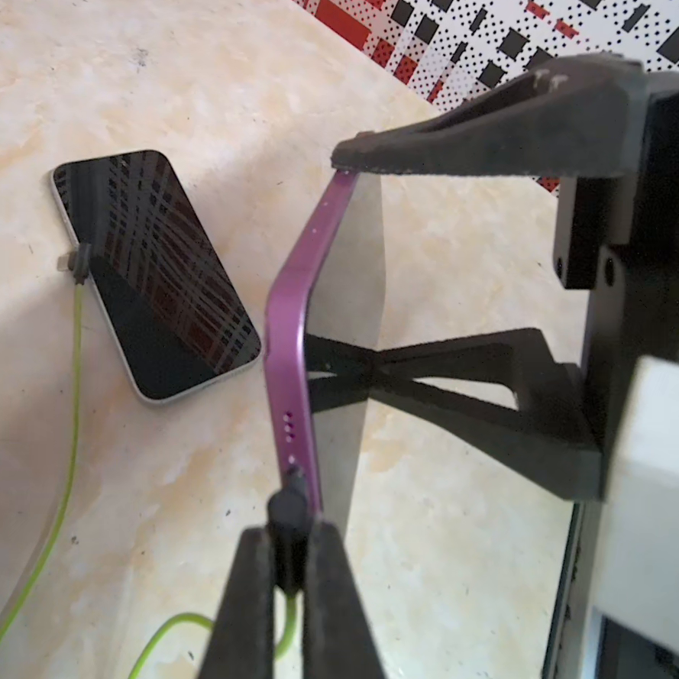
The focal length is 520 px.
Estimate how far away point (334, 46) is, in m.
0.499
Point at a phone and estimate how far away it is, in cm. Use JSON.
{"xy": [183, 330], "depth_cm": 27.3}
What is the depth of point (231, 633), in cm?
6.9
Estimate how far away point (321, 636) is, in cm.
6.8
